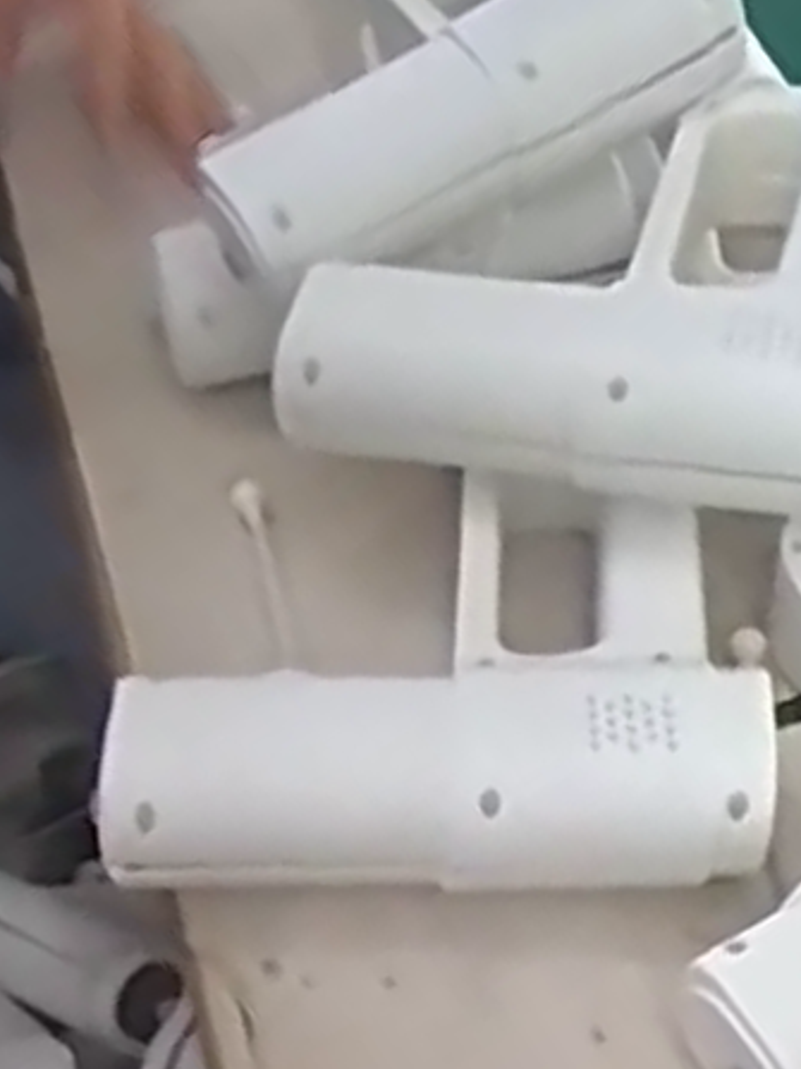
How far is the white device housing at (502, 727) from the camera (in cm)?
56.0
